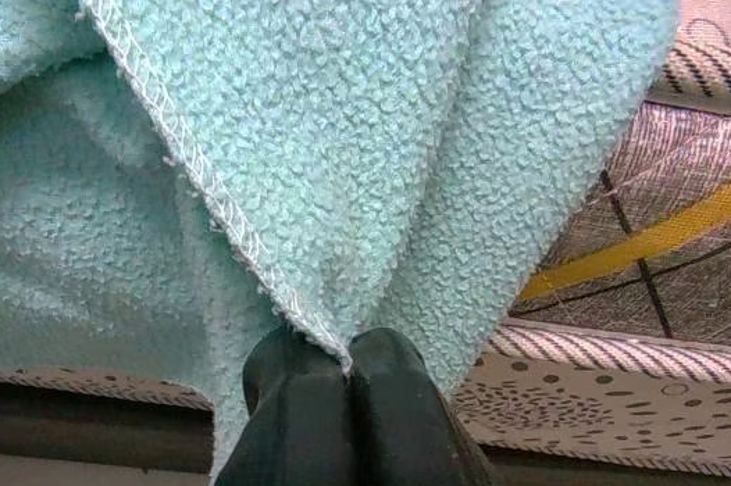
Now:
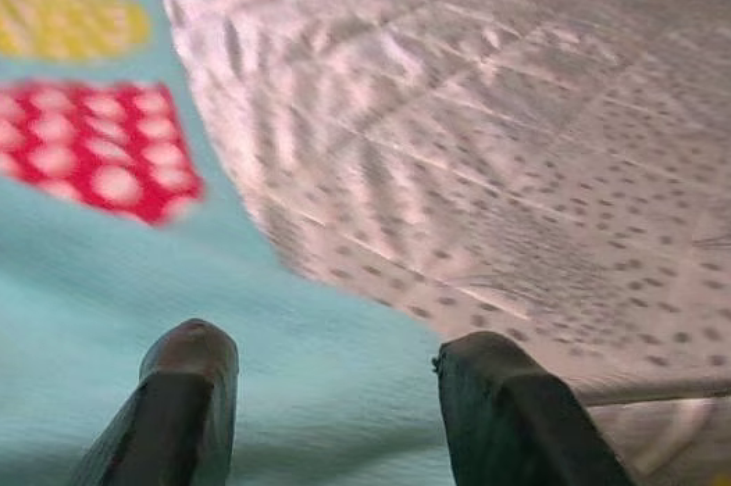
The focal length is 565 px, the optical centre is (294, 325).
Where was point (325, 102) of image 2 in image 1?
out of view
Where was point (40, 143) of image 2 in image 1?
out of view
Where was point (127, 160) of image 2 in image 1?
out of view
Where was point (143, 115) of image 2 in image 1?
out of view
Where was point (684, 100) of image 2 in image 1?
out of view
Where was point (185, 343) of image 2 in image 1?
on the gripper
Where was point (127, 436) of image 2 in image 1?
on the gripper
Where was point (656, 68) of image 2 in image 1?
out of view
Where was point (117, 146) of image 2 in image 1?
out of view
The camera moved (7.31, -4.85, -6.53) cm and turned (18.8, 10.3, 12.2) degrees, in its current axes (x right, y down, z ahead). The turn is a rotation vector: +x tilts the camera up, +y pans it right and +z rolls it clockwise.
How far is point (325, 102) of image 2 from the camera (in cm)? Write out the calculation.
Match in image 1: out of view, so can't triangulate
Depth by eye ≈ 39.2 cm
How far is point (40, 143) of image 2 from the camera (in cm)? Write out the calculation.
Match in image 1: out of view, so can't triangulate
Depth by eye ≈ 29.7 cm
